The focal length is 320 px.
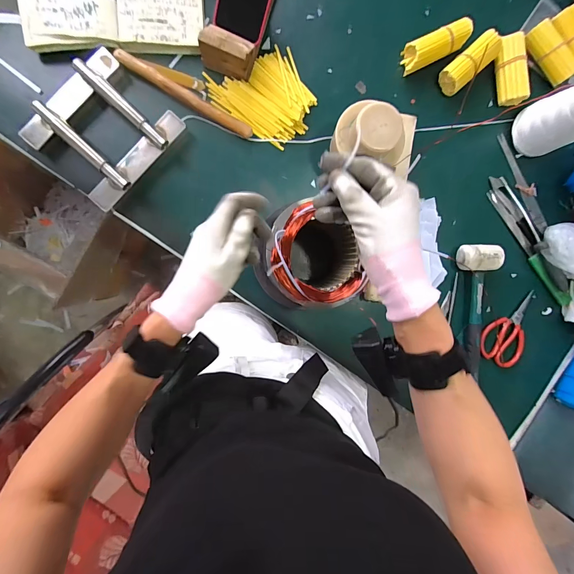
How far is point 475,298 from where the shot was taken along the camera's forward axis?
0.603m

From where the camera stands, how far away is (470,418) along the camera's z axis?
0.277 metres

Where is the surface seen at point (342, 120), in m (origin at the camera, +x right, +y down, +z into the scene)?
(0.087, -0.260, 0.499)

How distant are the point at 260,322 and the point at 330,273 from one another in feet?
0.553

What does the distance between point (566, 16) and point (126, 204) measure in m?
0.838

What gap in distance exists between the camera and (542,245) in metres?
0.596

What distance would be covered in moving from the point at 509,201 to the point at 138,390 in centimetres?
69.7

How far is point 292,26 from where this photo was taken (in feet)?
1.845

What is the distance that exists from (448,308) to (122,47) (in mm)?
732

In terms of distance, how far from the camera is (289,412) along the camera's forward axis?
0.343 meters

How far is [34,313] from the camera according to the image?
3.954ft

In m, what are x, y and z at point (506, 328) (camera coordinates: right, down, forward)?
(0.431, 0.082, 0.627)

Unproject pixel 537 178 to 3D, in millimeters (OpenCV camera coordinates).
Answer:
(488, -212, 622)

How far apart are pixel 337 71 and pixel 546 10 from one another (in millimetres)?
407

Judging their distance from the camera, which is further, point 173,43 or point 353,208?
point 173,43

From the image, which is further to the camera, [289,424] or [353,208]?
[289,424]

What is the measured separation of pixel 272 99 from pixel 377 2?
25.9 cm

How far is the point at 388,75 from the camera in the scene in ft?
1.897

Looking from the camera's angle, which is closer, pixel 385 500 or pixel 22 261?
pixel 385 500

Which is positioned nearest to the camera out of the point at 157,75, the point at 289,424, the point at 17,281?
the point at 289,424

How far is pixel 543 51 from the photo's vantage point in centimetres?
56.3

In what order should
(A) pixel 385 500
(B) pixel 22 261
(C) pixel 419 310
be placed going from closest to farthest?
(A) pixel 385 500
(C) pixel 419 310
(B) pixel 22 261

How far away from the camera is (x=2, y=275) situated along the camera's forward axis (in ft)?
3.831
